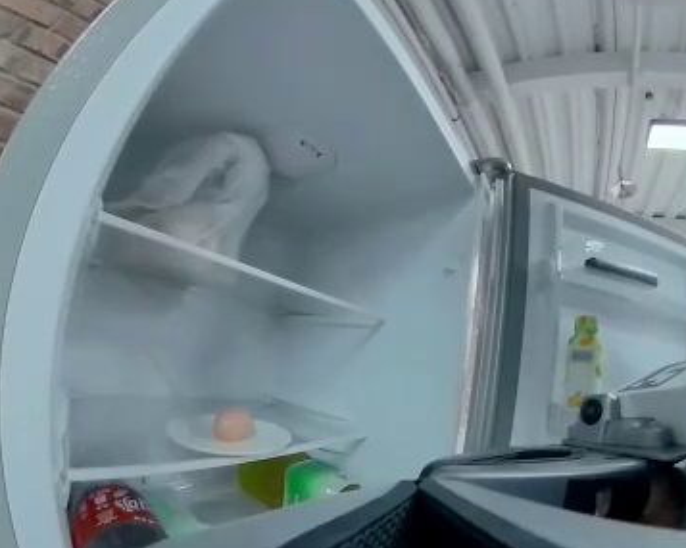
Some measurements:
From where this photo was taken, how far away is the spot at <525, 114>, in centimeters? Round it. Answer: 166
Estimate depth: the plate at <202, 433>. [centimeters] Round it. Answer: 31
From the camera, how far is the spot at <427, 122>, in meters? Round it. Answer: 0.35
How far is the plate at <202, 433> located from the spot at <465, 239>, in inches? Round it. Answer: 18
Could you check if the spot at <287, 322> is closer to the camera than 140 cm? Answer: yes
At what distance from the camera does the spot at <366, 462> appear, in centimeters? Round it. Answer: 42
